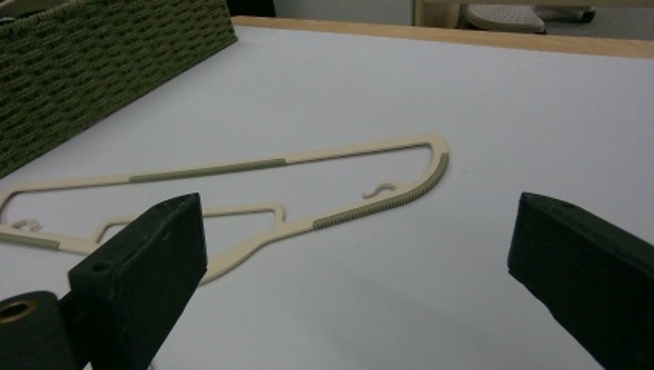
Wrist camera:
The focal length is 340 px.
Can you tell how much farther the camera is from the spot at (458, 170) than from the spot at (150, 287)? (in inches)
Approximately 7.3 inches.
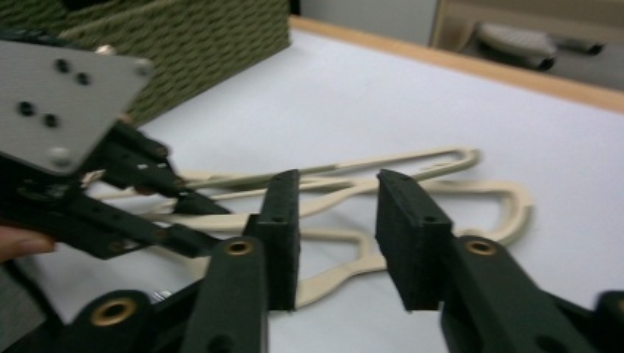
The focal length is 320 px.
Can you tell how much farther the camera is from the spot at (327, 106) than from the spot at (342, 178)? (in inches)
Approximately 3.7 inches.
